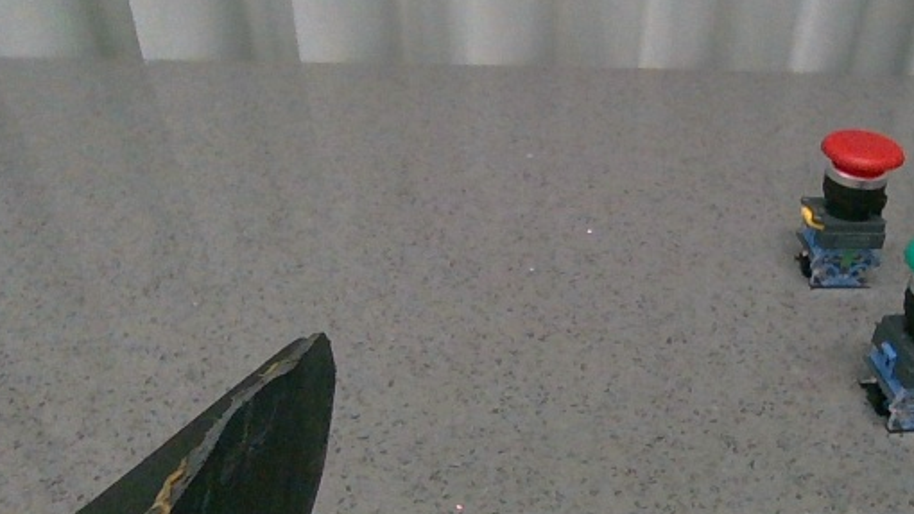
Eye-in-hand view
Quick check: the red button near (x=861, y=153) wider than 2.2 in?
nope
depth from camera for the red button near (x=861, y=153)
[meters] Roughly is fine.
0.34 m
